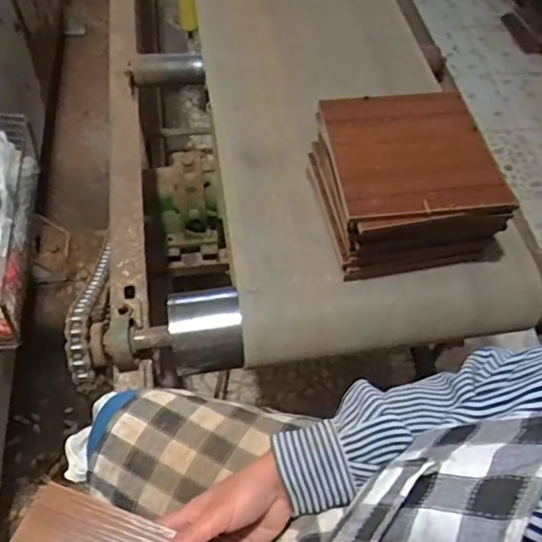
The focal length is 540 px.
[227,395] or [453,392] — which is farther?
[227,395]

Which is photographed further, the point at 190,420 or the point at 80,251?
the point at 80,251

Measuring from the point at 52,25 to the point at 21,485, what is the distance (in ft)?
5.118

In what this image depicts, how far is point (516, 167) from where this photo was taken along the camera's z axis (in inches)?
78.81

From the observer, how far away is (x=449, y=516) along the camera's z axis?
10.85 inches

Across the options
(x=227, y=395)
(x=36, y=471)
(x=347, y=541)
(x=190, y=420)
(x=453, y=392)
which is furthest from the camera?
(x=227, y=395)

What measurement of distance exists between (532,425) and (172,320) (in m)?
0.464

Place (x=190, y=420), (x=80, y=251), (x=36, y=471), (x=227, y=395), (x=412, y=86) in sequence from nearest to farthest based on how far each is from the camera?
(x=190, y=420)
(x=412, y=86)
(x=36, y=471)
(x=227, y=395)
(x=80, y=251)

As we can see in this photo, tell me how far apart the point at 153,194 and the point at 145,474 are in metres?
0.857

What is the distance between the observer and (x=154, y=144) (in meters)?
1.641

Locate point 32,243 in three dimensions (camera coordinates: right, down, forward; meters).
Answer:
(-0.650, -0.074, 1.464)

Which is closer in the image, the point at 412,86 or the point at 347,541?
the point at 347,541

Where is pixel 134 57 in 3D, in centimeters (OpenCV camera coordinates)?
(-25.6, -40.0, 101.0)

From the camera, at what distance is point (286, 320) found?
0.675m

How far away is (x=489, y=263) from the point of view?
0.733 meters

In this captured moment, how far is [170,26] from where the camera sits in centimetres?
245.5

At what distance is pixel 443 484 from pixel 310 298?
1.310ft

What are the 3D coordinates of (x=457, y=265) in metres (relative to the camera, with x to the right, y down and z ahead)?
(0.251, -0.008, 0.725)

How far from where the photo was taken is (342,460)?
0.478m

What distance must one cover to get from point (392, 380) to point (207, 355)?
0.909m

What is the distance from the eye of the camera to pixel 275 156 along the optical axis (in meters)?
0.823

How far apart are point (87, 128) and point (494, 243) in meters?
1.618

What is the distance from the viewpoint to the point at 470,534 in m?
0.263
